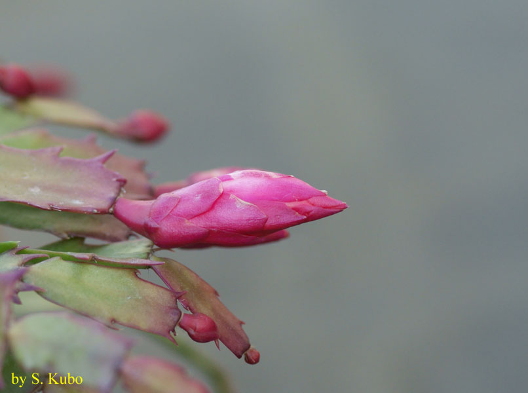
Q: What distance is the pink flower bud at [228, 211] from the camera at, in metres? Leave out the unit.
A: 0.116
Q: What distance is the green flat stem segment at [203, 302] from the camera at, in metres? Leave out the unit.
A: 0.125
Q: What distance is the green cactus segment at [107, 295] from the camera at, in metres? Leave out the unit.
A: 0.120
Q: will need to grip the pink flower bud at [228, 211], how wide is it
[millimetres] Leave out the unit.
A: 11
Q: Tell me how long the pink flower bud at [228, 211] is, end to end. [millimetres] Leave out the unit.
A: 35
